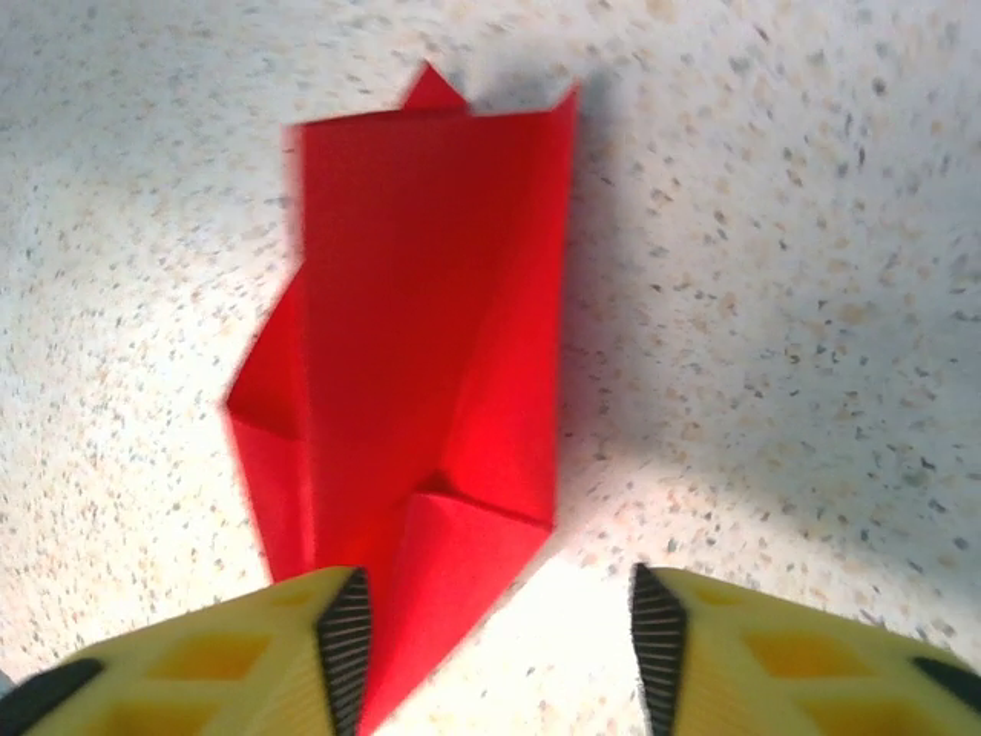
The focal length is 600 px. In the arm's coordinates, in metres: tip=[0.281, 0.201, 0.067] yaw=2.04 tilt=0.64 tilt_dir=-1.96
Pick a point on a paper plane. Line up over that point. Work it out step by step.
Paper plane: at (414, 353)
Going straight down, the gripper lands at: (608, 517)
Gap right in the image ≈ -0.036 m
Gap up in the image ≈ 0.040 m
Image right, in the arm's axes = (cos(yaw), sin(yaw)) = (cos(2.04), sin(2.04)) = (-0.452, 0.892)
Image up, in the arm's axes = (-sin(yaw), cos(yaw)) = (-0.892, -0.452)
Move = gap right × image right + gap up × image up = -0.036 × (-0.452, 0.892) + 0.040 × (-0.892, -0.452) = (-0.019, -0.050) m
Target = tip + move = (0.281, 0.201) + (-0.019, -0.050) = (0.262, 0.151) m
Length of the move = √((-0.019)² + (-0.050)²) = 0.053 m
Lined up already (within 0.02 m)? 0.053 ≥ 0.02, so no
